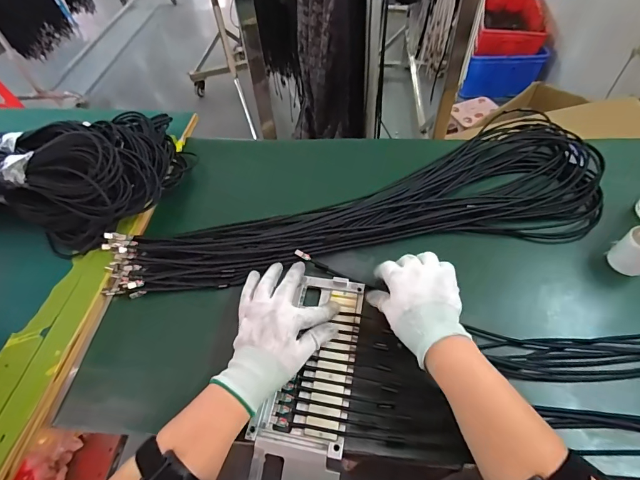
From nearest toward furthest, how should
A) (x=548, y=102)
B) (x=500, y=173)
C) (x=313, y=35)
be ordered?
1. (x=500, y=173)
2. (x=313, y=35)
3. (x=548, y=102)

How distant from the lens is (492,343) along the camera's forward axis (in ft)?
1.384

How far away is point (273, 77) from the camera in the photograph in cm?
173.4

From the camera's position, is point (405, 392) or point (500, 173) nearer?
point (405, 392)

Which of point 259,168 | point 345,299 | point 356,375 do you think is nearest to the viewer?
point 356,375

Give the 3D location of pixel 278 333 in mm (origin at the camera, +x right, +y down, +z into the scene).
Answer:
(-44, 100, 384)

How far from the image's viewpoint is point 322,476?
0.352m

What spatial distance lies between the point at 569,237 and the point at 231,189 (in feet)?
1.824

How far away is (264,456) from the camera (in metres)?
0.363

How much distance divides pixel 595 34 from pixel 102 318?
75.35 inches

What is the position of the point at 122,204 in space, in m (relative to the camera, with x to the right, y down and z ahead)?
(-0.279, -0.050, 0.506)

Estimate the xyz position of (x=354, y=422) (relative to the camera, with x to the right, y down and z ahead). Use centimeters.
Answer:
(3.6, 19.2, 38.1)

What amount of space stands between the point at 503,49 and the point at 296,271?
1.870 metres

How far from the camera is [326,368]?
41.6cm

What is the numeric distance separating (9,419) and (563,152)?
2.716 ft

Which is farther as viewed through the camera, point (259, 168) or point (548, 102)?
point (548, 102)

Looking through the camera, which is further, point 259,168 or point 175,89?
point 175,89

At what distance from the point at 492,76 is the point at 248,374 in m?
2.021

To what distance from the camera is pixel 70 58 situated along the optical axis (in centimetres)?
216.9

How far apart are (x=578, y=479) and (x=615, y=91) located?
153.2 centimetres

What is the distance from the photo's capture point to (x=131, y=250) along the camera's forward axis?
0.499 m

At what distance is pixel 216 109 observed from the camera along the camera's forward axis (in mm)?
2183

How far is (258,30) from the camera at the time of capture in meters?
1.585
